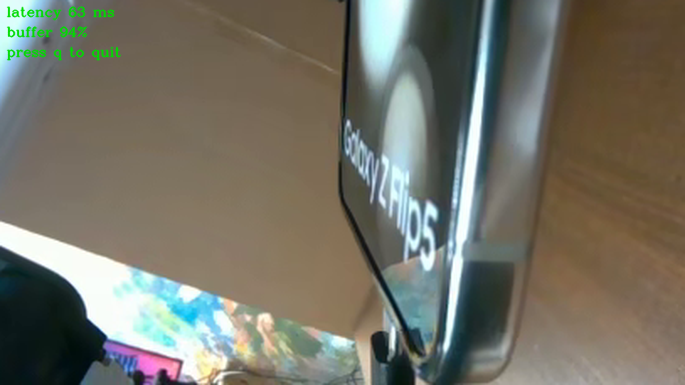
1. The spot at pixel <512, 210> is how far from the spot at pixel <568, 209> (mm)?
Estimated: 451mm.
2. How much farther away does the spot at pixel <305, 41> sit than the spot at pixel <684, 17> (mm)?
Just about 389mm.
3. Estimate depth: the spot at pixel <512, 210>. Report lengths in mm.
Roughly 57mm from the viewpoint.
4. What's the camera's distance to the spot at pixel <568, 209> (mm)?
It's roughly 469mm from the lens.
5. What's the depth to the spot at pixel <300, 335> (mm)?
2521mm, roughly.
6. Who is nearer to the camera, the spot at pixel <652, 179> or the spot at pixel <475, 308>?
The spot at pixel <475, 308> is the nearer one.
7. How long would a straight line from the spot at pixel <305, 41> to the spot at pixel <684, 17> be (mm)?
That's roughly 511mm.
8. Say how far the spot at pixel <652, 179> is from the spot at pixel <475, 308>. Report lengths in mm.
Roughly 386mm.
